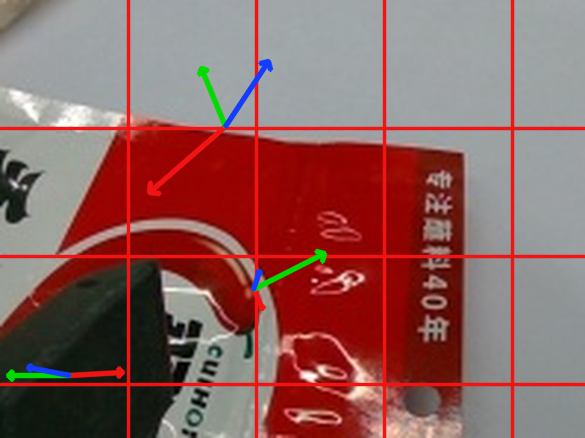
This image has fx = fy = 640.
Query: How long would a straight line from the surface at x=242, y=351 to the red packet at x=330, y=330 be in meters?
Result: 0.021 meters
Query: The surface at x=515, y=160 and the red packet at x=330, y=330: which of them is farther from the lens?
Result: the surface at x=515, y=160
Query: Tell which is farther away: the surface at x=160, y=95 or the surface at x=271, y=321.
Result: the surface at x=160, y=95
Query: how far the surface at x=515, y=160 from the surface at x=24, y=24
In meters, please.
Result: 0.165 meters
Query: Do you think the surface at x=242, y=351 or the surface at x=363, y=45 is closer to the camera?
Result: the surface at x=242, y=351
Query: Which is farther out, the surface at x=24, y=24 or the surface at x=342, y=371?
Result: the surface at x=24, y=24
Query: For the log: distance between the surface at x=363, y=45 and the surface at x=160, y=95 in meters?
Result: 0.077 meters
